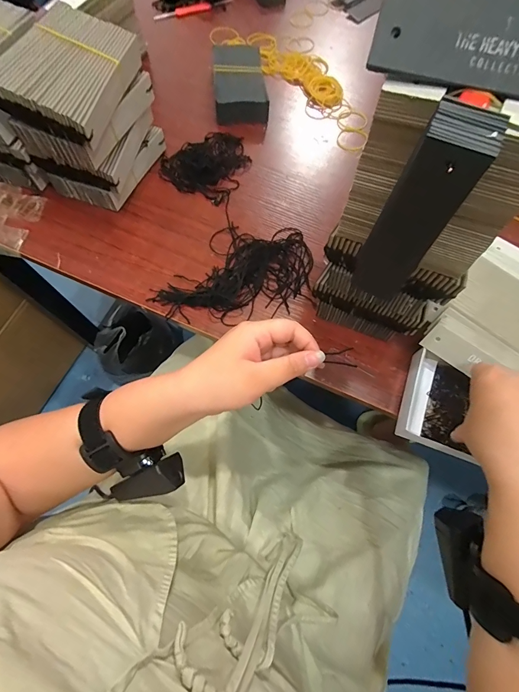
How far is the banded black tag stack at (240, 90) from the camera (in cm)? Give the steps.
Opposite edges: (240, 45), (240, 124)
Actual span ≈ 12.1 cm
Apparent span = 124 - 45 = 79 px
Focal length ≈ 340 px
Depth = focal length * actual span / apparent span = 340 * 12.1 / 79 = 52.1 cm
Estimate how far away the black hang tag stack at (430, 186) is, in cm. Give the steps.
Opposite edges: (481, 108), (378, 298)
Actual span ≈ 13.7 cm
Apparent span = sqrt((481 - 378)^2 + (298 - 108)^2) = 216 px
Depth = focal length * actual span / apparent span = 340 * 13.7 / 216 = 21.6 cm
